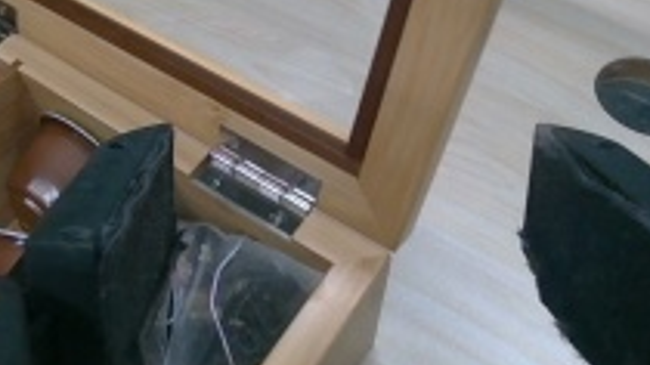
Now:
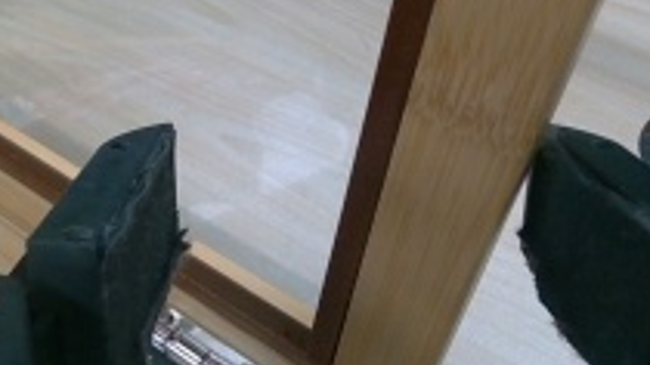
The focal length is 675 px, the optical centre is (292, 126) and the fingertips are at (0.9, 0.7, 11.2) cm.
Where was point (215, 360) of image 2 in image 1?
[271, 177]
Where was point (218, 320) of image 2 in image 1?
[276, 138]
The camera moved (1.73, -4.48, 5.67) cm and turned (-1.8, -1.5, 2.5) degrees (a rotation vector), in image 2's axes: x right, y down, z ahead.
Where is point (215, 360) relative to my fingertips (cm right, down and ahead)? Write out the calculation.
Match in image 1: (271, 177)
Lens distortion: small
With the camera's turn undone = (271, 177) rotated by (1.8, 1.5, -2.5) degrees = (290, 156)
Disparity in y = 156 - 360 = -204 px
Pixels from centre = 156 - 126 = 30 px
Depth = (focal length * move down - pixels from centre * move ahead) / disparity = (675 * (-4.48) - 30 * 5.67) / (-204) = (-3024 - 170.1) / (-204) = -3194.1 / (-204) = 15.7 cm
Right of the camera = (x - centre x) * depth / focal length = (215 - 292) * 15.7 / 675 = -1.8 cm
Down from the camera = (y - centre y) * depth / focal length = (360 - 126) * 15.7 / 675 = 5.4 cm
From the fingertips = (right, down, depth) - fingertips = (-1.8, 5.4, 15.7) - (0.9, 0.7, 11.2) = (-2.7, 4.7, 4.5) cm
Between the fingers? no
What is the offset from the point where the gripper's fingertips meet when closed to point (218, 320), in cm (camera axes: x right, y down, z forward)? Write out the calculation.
Match in image 1: (276, 138)
Lens distortion: small
With the camera's turn undone = (276, 138) rotated by (1.8, 1.5, -2.5) degrees = (294, 117)
Disparity in y = 117 - 320 = -203 px
Pixels from centre = 117 - 126 = -9 px
Depth = (focal length * move down - pixels from centre * move ahead) / disparity = (675 * (-4.48) - (-9) * 5.67) / (-203) = (-3024 - (-51.03)) / (-203) = -2972.97 / (-203) = 14.6 cm
Right of the camera = (x - centre x) * depth / focal length = (218 - 292) * 14.6 / 675 = -1.6 cm
Down from the camera = (y - centre y) * depth / focal length = (320 - 126) * 14.6 / 675 = 4.2 cm
From the fingertips = (right, down, depth) - fingertips = (-1.6, 4.2, 14.6) - (0.9, 0.7, 11.2) = (-2.5, 3.5, 3.4) cm
Between the fingers? no
